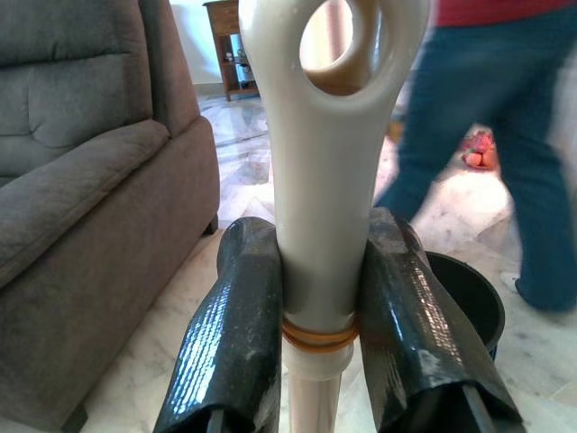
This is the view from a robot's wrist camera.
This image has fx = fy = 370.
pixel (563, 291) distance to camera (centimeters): 91.7
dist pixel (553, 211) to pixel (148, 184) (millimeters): 1000
